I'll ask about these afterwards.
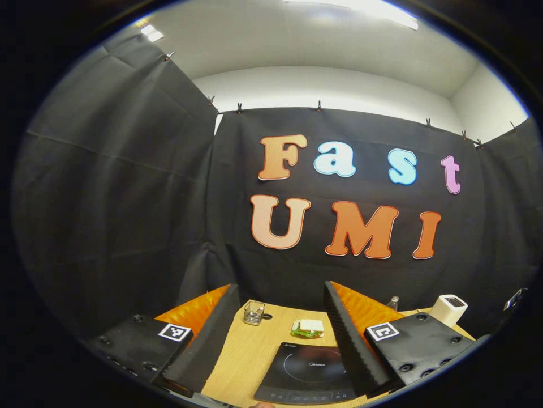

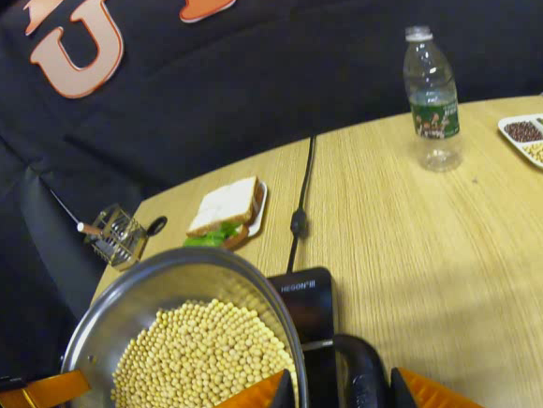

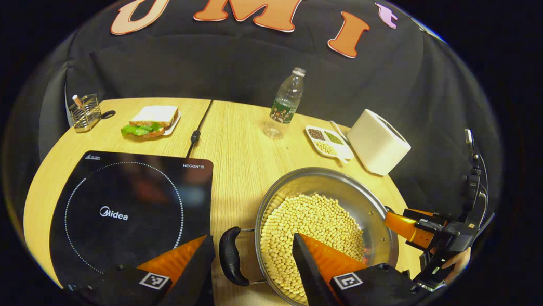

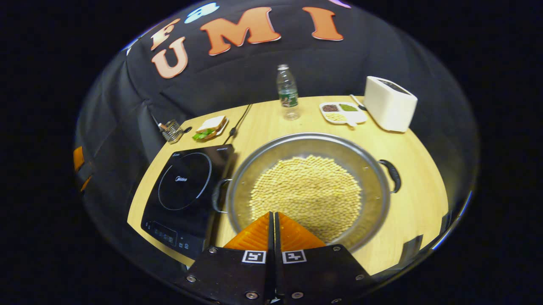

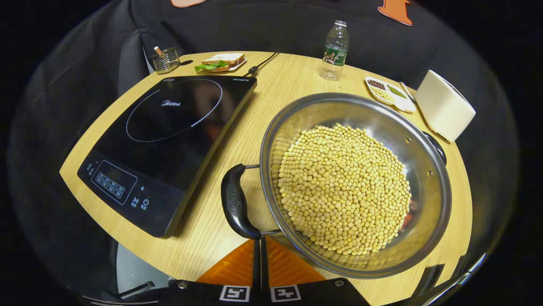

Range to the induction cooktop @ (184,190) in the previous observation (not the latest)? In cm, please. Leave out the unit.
25.7

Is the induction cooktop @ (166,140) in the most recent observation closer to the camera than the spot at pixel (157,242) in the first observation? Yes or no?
Yes

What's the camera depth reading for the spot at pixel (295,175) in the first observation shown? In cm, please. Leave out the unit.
88.7

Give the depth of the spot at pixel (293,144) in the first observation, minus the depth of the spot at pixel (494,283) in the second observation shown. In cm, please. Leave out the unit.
67.5

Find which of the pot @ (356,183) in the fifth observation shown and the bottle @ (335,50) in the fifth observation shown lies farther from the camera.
bottle

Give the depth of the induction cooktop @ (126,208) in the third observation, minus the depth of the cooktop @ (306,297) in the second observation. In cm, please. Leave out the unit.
-13.4

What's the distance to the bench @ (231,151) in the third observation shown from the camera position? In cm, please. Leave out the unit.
35.7

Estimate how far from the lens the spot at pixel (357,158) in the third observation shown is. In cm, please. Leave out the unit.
52.7

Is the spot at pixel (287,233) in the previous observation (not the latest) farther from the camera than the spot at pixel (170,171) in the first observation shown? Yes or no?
No

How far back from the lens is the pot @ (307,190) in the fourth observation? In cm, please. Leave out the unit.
24.7

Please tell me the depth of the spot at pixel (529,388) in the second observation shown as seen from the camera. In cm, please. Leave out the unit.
13.4

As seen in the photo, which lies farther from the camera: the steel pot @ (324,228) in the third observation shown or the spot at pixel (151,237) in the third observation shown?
steel pot @ (324,228) in the third observation shown

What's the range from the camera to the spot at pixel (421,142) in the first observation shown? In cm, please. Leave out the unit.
69.5

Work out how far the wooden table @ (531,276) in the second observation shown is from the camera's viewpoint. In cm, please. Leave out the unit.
21.4

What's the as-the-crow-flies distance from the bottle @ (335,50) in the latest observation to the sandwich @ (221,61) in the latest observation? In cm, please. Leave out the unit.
30.1

